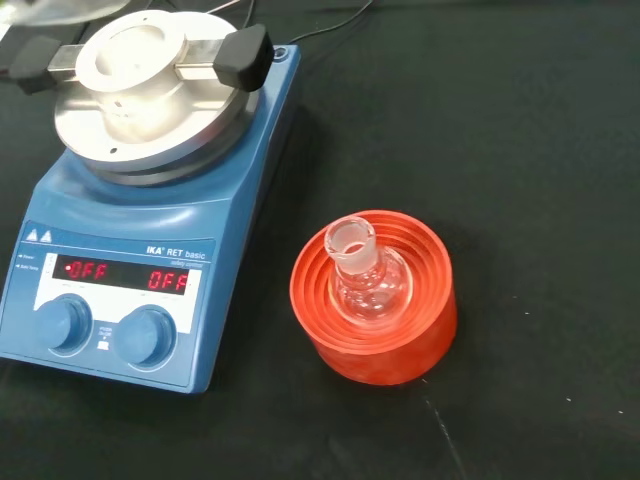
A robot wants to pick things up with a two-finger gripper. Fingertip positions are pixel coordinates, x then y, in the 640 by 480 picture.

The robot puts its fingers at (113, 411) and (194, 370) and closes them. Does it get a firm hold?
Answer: No

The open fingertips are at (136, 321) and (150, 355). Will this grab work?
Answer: No

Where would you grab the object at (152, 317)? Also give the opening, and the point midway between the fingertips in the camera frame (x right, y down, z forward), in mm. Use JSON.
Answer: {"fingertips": [[128, 382], [157, 295]], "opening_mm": 54, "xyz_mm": [-109, 59, 373]}

